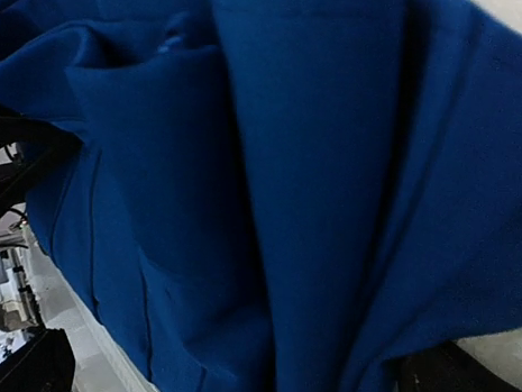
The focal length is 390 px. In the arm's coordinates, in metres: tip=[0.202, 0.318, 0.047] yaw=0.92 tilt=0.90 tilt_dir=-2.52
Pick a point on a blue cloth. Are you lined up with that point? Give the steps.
Blue cloth: pixel (330, 178)
Where the gripper would land if it went straight down: (231, 354)
Offset right in the image: about 0.023 m
Offset up in the image: about 0.053 m
Image right, in the arm's axes = (cos(yaw), sin(yaw)) = (cos(0.92), sin(0.92)) = (0.606, 0.796)
Image up, in the arm's axes = (-sin(yaw), cos(yaw)) = (-0.796, 0.606)
Move = offset right * image right + offset up * image up = 0.023 * (0.606, 0.796) + 0.053 * (-0.796, 0.606) = (-0.028, 0.050) m
Target = tip + move = (0.202, 0.318) + (-0.028, 0.050) = (0.174, 0.368) m
Distance to move = sqrt((-0.028)^2 + 0.050^2) = 0.057 m
Lined up (within 0.02 m)? 0.057 >= 0.02, so no
